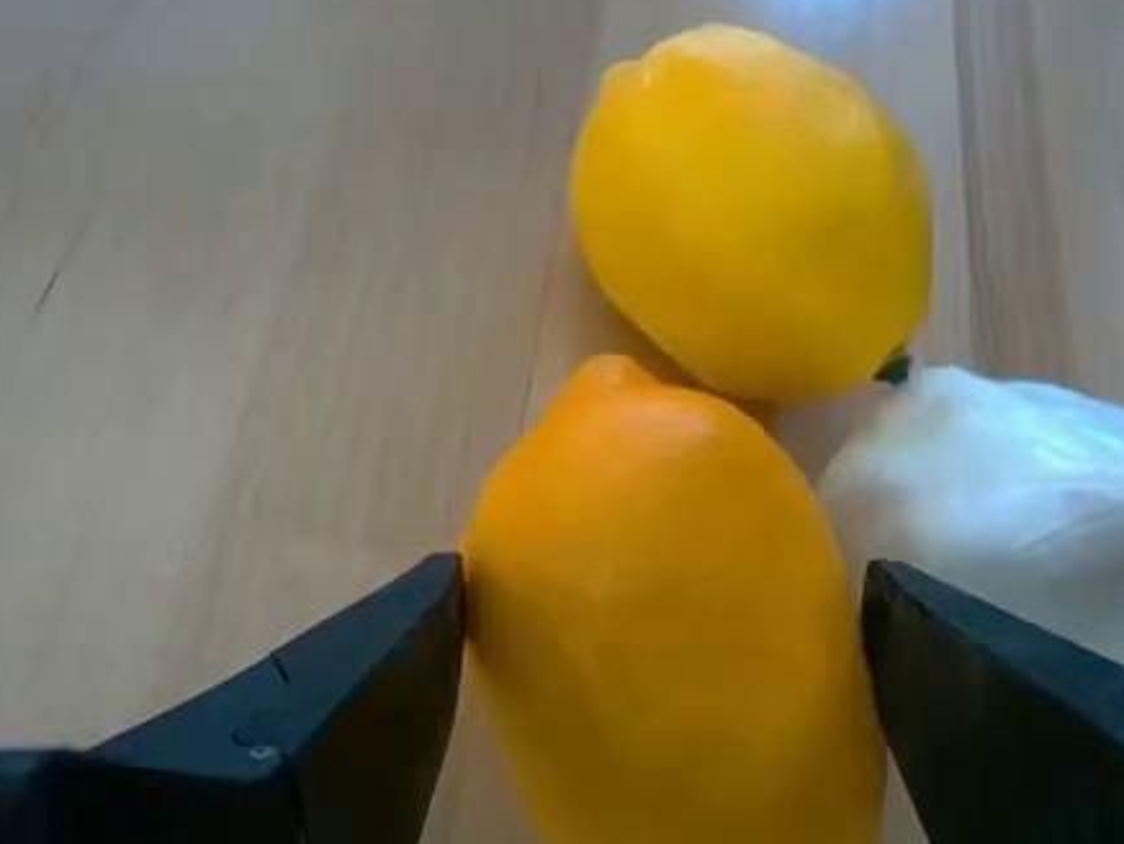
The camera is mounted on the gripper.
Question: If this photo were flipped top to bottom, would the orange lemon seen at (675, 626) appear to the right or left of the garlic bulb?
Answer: left

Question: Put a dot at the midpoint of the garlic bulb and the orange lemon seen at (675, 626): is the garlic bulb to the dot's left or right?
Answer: right

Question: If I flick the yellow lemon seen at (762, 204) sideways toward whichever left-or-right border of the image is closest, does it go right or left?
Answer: right

